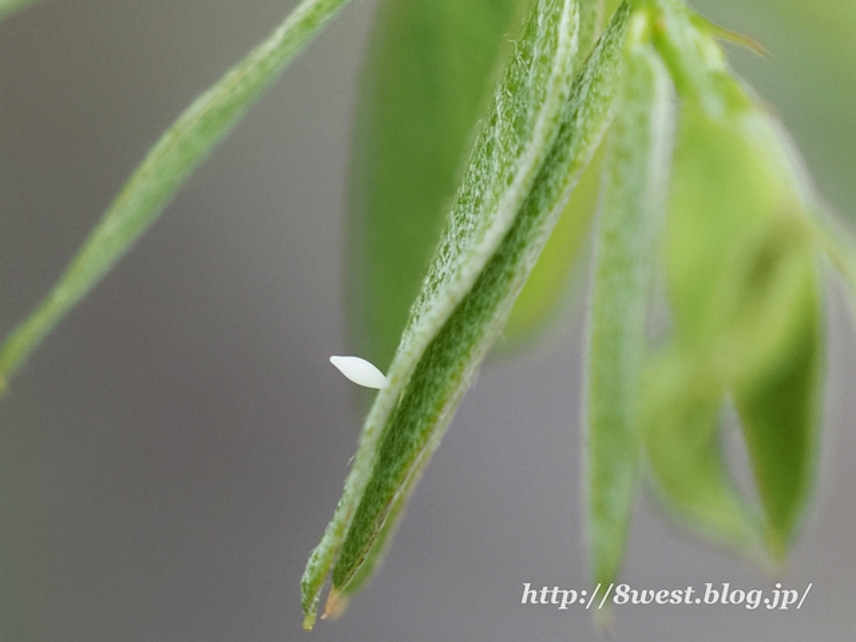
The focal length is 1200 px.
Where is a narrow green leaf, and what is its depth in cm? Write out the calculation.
Location: (625, 294)
Endpoints: (601, 579), (645, 18)
Size in pixels = √((645 − 601)² + (579 − 18)²) = 563 px
Actual size ≈ 1.3 cm
Depth = focal length × actual size / size in pixels = 1200 × 1.3 / 563 = 2.8 cm
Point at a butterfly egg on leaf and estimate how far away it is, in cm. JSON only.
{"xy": [360, 372], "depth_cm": 2.6}
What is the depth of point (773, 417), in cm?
3.3
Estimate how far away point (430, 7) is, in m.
0.034
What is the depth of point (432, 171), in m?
0.036
